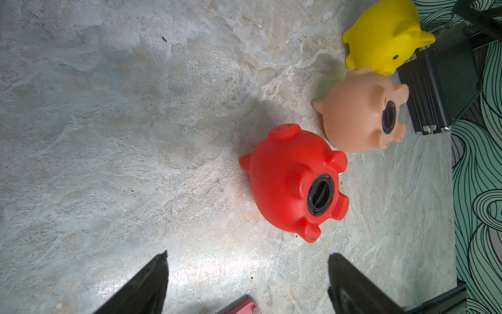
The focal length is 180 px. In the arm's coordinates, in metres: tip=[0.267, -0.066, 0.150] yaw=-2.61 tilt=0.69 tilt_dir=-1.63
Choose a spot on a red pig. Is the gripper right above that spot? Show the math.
Red pig: at (296, 182)
Going straight down, the gripper lands at: (201, 212)
Error right in the picture: about 0.067 m
Error up in the picture: about 0.037 m
Picture right, in the arm's axes = (cos(yaw), sin(yaw)) = (cos(-2.61), sin(-2.61)) = (-0.862, -0.507)
Picture up, in the arm's axes = (-sin(yaw), cos(yaw)) = (0.507, -0.862)
Move = error right * picture right + error up * picture up = 0.067 * (-0.862, -0.507) + 0.037 * (0.507, -0.862) = (-0.039, -0.066) m
Goal = tip + move = (0.267, -0.066) + (-0.039, -0.066) = (0.228, -0.132) m
Distance to move = sqrt((-0.039)^2 + (-0.066)^2) = 0.077 m
Lined up (within 0.02 m)? 0.077 >= 0.02, so no
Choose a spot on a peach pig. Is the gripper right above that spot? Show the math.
Peach pig: at (360, 117)
Going straight down, the gripper lands at: (201, 212)
Error right in the picture: about 0.197 m
Error up in the picture: about 0.116 m
Picture right, in the arm's axes = (cos(yaw), sin(yaw)) = (cos(-2.61), sin(-2.61)) = (-0.862, -0.507)
Picture up, in the arm's axes = (-sin(yaw), cos(yaw)) = (0.507, -0.862)
Move = error right * picture right + error up * picture up = 0.197 * (-0.862, -0.507) + 0.116 * (0.507, -0.862) = (-0.111, -0.200) m
Goal = tip + move = (0.267, -0.066) + (-0.111, -0.200) = (0.156, -0.266) m
Distance to move = sqrt((-0.111)^2 + (-0.200)^2) = 0.229 m
Lined up (within 0.02 m)? 0.229 >= 0.02, so no
